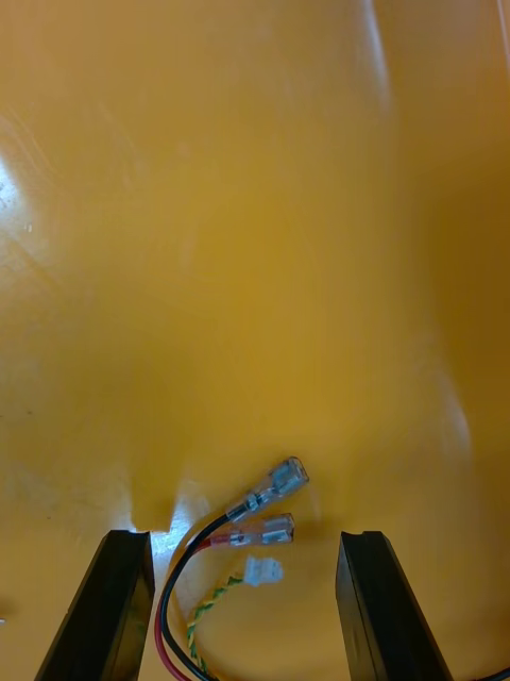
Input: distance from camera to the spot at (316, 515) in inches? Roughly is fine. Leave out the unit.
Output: 4
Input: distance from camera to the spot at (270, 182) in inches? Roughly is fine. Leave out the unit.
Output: 3
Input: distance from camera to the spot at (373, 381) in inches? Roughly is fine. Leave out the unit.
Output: 4
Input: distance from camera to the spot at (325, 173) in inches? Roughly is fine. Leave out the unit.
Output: 3
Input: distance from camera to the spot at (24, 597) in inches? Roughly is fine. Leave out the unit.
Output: 5
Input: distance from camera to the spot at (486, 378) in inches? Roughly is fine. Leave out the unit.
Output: 4
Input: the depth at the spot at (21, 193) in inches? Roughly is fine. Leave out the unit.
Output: 3
